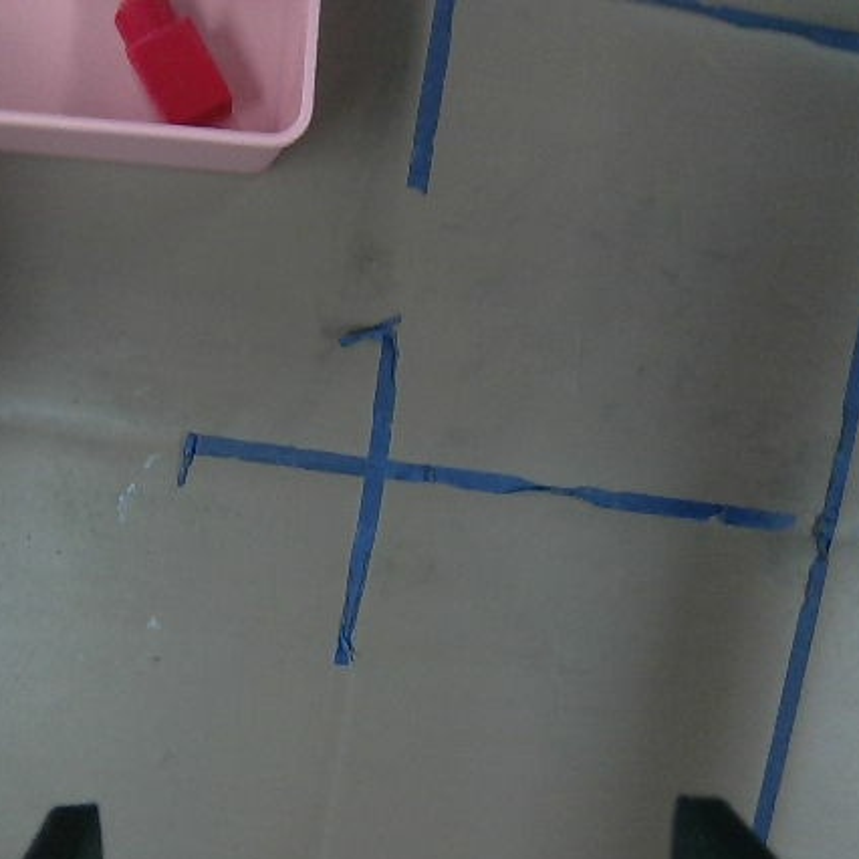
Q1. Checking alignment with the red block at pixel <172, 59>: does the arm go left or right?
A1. left

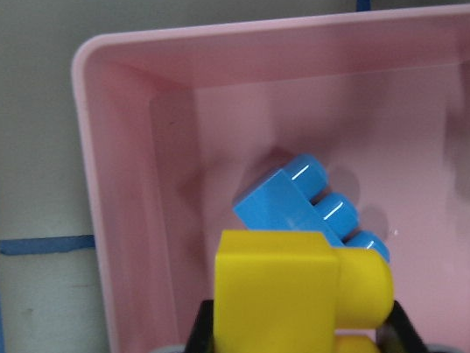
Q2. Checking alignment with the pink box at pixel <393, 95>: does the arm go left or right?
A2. right

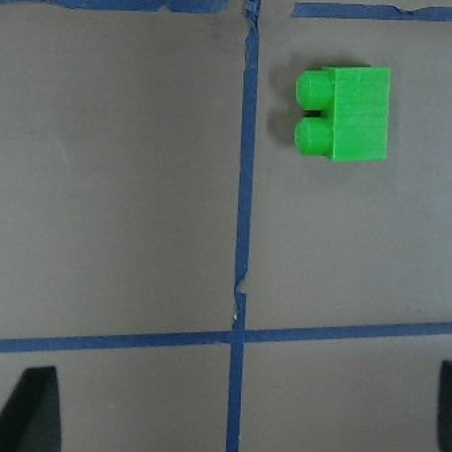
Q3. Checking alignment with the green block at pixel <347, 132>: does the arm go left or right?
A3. right

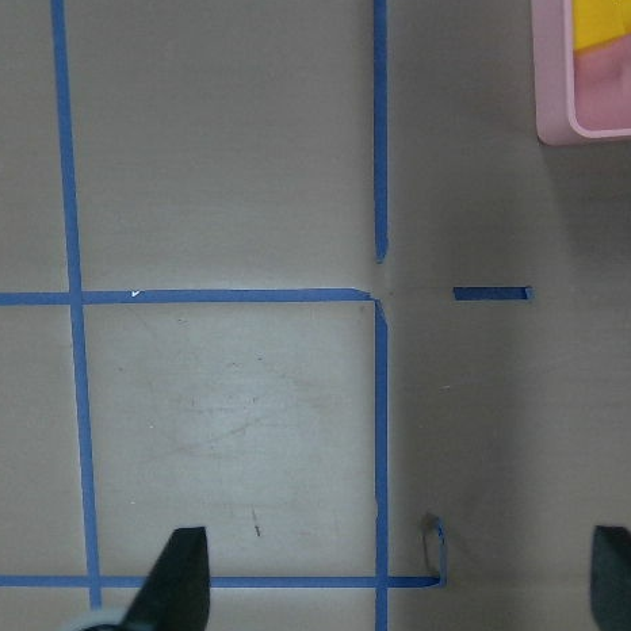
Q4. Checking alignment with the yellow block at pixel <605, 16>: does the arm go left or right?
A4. right

